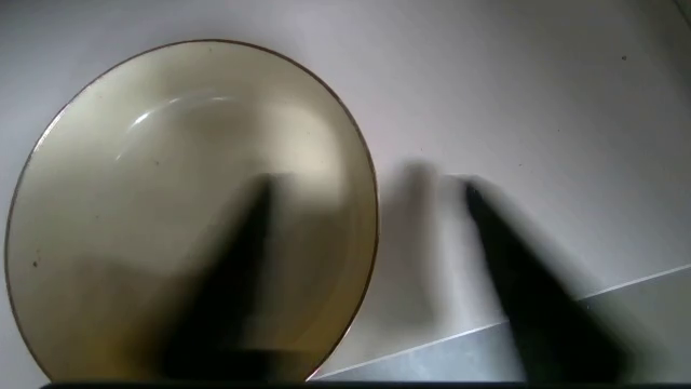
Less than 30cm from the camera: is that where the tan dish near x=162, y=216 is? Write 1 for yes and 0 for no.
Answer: 1
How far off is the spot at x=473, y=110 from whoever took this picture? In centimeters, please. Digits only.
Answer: 16.6
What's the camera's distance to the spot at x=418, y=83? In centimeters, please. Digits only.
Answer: 17.1
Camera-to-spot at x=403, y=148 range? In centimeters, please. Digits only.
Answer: 16.7
